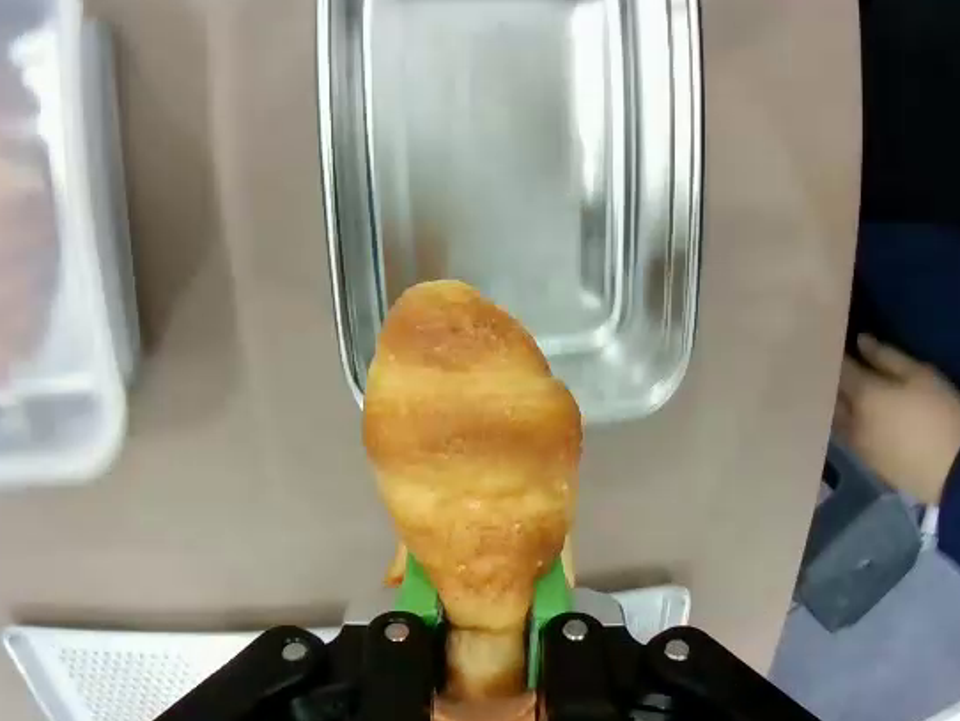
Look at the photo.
What is the 3D position of the croissant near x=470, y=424 relative to the camera, given as x, y, z in metres with axes x right, y down, z forward?
[-0.002, 0.009, 0.112]
